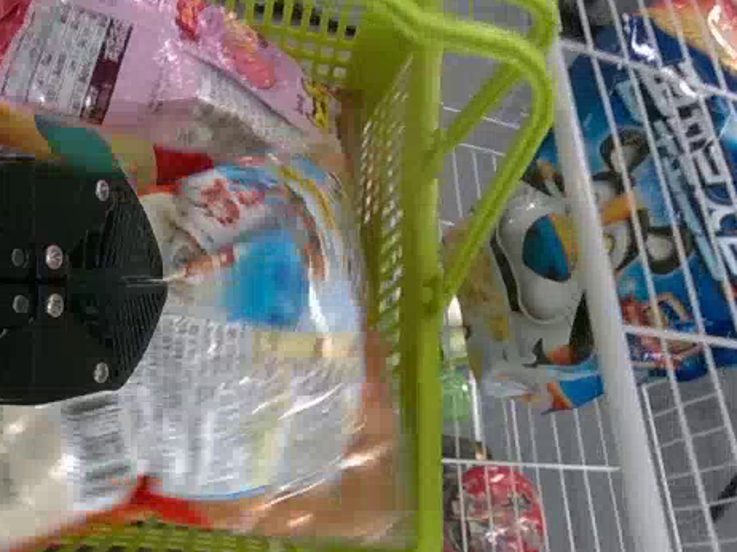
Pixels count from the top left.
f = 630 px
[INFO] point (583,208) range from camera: 11.0 in
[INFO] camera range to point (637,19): 17.8 in
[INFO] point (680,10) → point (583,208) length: 10.6 in
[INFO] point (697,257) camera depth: 15.5 in
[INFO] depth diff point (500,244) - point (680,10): 3.1 in
